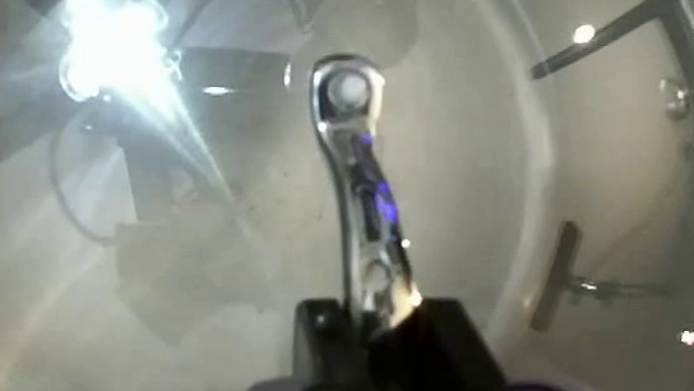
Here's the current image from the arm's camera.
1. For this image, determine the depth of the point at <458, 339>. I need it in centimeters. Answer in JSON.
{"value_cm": 15.5}
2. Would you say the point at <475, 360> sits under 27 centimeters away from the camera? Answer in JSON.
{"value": true}
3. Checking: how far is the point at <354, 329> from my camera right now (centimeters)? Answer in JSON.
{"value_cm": 15.7}
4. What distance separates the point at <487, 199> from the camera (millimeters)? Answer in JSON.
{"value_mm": 332}
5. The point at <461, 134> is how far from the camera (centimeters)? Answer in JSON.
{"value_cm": 32.5}
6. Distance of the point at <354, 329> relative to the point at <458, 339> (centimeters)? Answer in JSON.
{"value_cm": 1.7}
